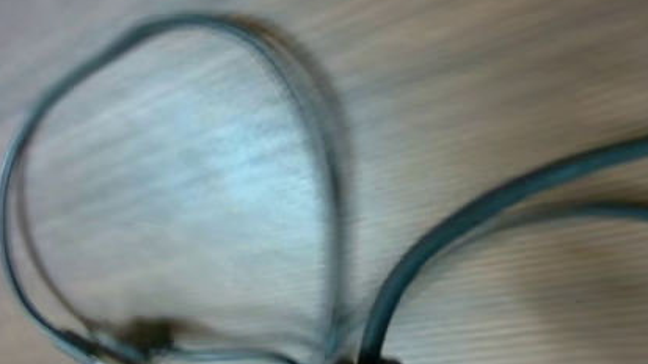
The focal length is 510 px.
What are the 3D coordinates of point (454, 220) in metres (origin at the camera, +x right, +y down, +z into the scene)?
(0.034, 0.010, 0.130)

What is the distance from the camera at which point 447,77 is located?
12.5 cm

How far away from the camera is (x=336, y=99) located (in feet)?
0.461

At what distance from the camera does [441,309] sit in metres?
0.137

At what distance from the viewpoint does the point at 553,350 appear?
12.4 cm

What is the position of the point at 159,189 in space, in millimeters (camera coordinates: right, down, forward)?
(-55, 3, 177)

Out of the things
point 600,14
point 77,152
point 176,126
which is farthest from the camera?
point 77,152

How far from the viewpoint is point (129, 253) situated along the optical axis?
0.189 m

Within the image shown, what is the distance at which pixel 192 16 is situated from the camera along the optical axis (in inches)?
6.21

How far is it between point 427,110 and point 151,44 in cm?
9.3

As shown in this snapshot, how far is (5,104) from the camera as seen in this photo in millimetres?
206

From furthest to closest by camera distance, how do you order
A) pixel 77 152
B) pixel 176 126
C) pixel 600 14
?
pixel 77 152, pixel 176 126, pixel 600 14

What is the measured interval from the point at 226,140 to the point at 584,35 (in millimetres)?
103

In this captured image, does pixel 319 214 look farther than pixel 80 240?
No

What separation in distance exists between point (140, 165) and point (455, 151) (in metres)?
0.108

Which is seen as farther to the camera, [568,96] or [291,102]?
[291,102]

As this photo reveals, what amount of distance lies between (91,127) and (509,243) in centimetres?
14.6

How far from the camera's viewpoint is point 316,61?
14.1 centimetres

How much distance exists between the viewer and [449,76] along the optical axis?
12.5 cm

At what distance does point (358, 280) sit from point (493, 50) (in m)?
0.073

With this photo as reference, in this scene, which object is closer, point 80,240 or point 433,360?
point 433,360

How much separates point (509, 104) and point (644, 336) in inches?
2.54

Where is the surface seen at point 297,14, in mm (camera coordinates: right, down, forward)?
(-7, -46, 141)
